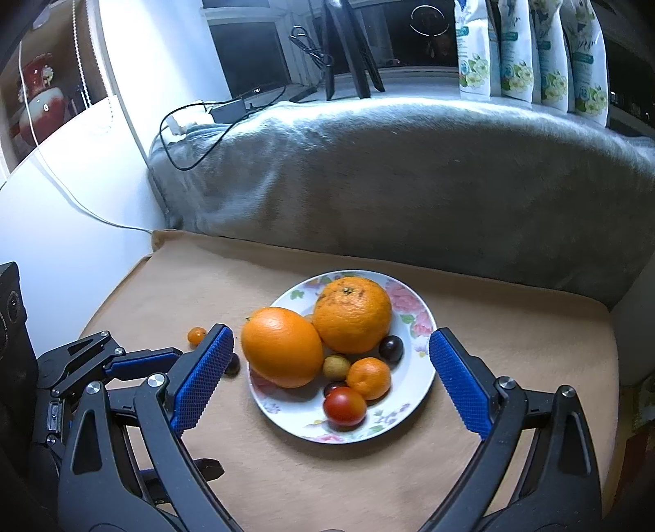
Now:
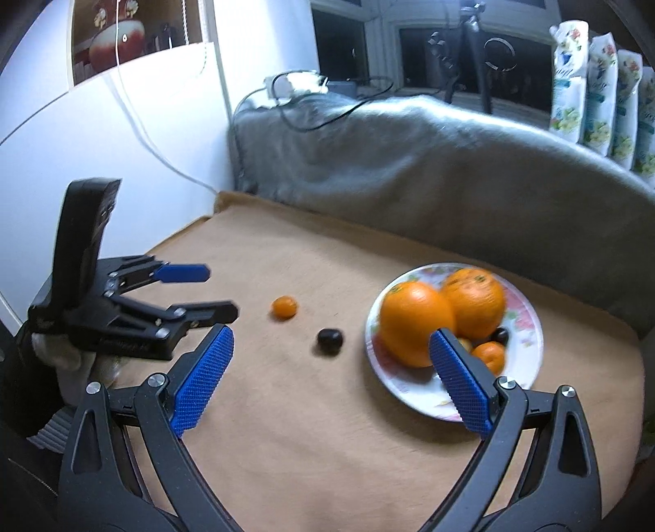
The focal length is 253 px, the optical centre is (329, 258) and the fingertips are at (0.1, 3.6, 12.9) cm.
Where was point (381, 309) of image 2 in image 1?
[241, 339]
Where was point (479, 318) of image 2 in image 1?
[345, 336]
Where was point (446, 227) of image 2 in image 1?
[328, 233]
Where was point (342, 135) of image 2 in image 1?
[220, 163]
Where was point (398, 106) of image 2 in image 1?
[256, 122]
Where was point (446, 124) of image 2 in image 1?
[294, 129]
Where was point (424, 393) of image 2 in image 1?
[299, 412]
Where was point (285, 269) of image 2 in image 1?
[201, 298]
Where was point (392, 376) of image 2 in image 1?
[265, 397]
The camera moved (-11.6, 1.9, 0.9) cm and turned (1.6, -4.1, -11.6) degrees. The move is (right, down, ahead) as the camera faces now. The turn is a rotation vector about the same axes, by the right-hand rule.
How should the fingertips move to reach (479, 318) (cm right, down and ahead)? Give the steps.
Same point in image 1: (345, 336)
Lens distortion: too large to triangulate
Depth by eye ≈ 18.8 cm
Right of the camera ≈ 13.1 cm
Down from the camera ≈ 5.3 cm
Offset = (right, down, depth) - fingertips = (13.1, 5.3, 18.8) - (0.1, 3.6, 12.9) = (13.0, 1.7, 5.9) cm
Is that point where the fingertips would close? no
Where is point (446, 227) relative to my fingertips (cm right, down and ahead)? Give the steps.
Same point in image 1: (328, 233)
Lens distortion: too large to triangulate
Depth by eye ≈ 28.1 cm
Right of the camera ≈ 14.2 cm
Down from the camera ≈ -3.8 cm
Offset = (right, down, depth) - fingertips = (14.2, -3.8, 28.1) - (0.1, 3.6, 12.9) = (14.1, -7.4, 15.2) cm
Is that point where the fingertips would close? no
